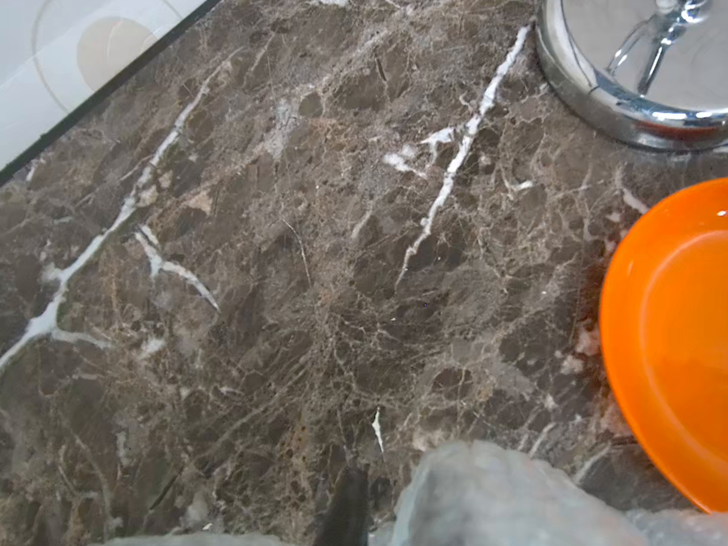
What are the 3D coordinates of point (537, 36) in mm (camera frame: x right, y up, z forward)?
(106, 134, 230)

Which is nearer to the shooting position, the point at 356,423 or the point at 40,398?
the point at 356,423

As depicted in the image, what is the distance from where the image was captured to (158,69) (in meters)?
0.276

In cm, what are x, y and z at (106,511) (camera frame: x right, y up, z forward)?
(-12.2, -10.7, 20.3)

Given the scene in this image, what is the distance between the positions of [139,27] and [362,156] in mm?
202

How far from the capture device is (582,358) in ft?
0.602

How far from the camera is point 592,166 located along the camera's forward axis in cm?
20.8

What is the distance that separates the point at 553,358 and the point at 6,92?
1.204ft

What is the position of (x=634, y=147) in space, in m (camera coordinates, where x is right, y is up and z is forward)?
(0.151, 0.066, 0.207)

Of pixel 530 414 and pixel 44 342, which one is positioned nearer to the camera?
pixel 530 414

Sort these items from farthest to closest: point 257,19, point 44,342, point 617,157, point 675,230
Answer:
1. point 257,19
2. point 44,342
3. point 617,157
4. point 675,230

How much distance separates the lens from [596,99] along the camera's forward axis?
0.204 m

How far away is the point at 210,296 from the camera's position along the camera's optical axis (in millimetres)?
225

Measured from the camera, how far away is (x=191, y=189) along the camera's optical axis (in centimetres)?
24.5

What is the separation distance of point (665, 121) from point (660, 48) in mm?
40

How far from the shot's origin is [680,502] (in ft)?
0.526

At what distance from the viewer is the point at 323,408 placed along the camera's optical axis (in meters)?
0.199

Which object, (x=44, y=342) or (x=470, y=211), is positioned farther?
(x=44, y=342)

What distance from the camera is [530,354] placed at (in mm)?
188

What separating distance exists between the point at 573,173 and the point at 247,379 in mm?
202

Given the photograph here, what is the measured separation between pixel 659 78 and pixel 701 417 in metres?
0.159

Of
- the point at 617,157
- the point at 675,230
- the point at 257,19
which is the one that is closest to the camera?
the point at 675,230

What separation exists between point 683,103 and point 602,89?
1.57 inches
